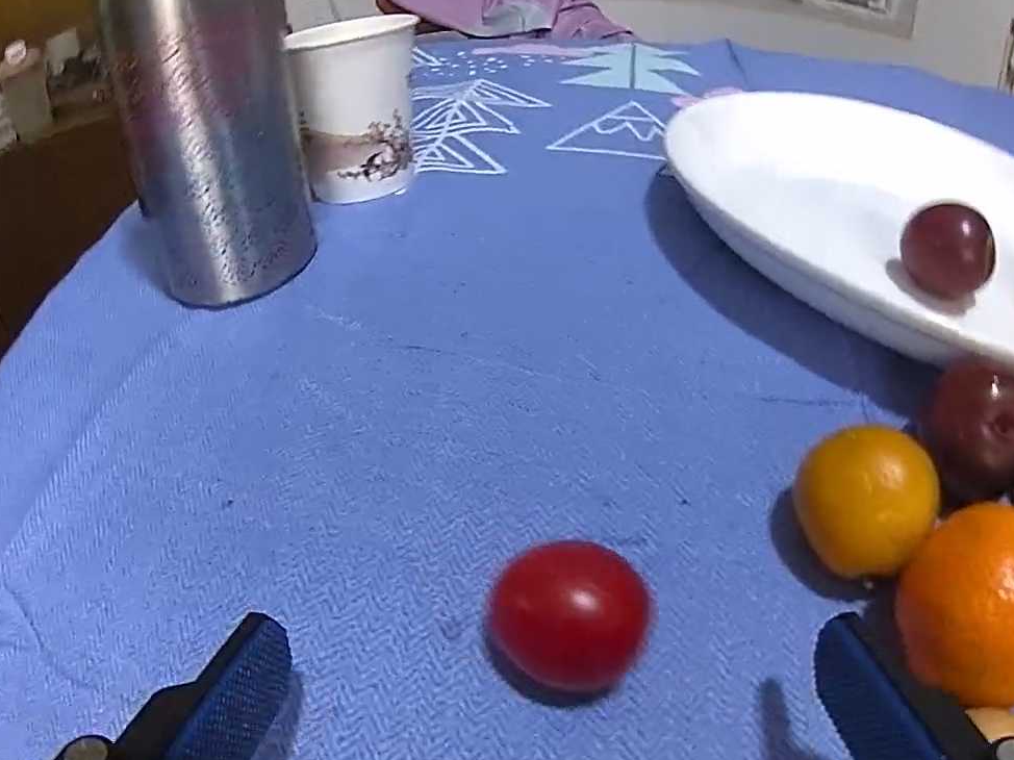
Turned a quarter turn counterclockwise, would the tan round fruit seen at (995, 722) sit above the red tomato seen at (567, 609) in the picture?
yes
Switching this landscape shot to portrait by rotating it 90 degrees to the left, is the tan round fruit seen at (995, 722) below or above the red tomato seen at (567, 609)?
above
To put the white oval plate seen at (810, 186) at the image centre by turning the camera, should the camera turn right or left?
right
